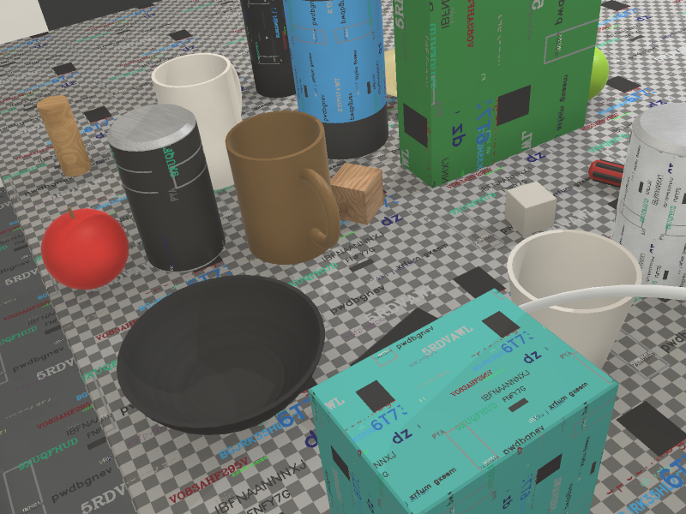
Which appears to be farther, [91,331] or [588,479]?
[91,331]

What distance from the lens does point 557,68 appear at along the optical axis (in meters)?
0.642

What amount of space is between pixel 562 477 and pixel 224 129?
47.1 cm

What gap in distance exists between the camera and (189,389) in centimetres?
47.8

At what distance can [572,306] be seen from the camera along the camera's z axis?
48.2 cm

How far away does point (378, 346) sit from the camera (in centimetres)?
46.3

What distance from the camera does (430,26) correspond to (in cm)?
55.0

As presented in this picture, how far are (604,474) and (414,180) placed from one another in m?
0.328

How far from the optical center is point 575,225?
1.915 feet

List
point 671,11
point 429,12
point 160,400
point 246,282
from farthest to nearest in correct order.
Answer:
1. point 671,11
2. point 429,12
3. point 246,282
4. point 160,400

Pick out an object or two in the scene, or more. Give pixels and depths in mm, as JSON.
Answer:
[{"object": "block", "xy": [358, 192], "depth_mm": 592}, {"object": "mug", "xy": [284, 186], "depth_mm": 531}, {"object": "cube", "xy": [530, 208], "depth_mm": 563}, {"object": "can", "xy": [168, 186], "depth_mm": 526}]

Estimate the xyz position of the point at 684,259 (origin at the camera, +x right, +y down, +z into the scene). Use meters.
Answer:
(0.233, 0.002, 0.488)

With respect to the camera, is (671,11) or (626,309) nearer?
(626,309)

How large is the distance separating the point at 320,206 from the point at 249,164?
0.224 feet

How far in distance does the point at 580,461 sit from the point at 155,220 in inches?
14.96

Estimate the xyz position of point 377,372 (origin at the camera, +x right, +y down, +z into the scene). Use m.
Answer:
(0.012, 0.041, 0.256)

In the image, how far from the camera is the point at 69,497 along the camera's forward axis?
1.300 metres

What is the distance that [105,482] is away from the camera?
4.322 feet
